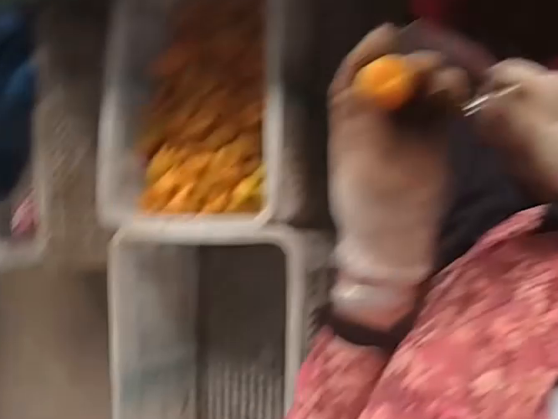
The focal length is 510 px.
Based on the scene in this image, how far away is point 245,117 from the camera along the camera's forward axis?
866 mm

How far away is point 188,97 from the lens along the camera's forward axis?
3.089 ft

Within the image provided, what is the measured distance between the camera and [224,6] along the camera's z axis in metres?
0.954

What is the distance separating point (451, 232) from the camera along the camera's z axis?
0.470m

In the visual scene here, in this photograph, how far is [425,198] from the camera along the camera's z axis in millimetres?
336

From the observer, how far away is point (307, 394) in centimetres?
37.0

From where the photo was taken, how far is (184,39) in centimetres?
100.5

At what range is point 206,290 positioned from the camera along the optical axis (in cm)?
104.5

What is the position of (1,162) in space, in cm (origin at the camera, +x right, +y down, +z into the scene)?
(-55.6, -8.4, 92.3)

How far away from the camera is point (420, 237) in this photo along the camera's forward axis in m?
0.339

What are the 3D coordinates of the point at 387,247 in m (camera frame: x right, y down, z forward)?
(0.073, 0.026, 0.339)
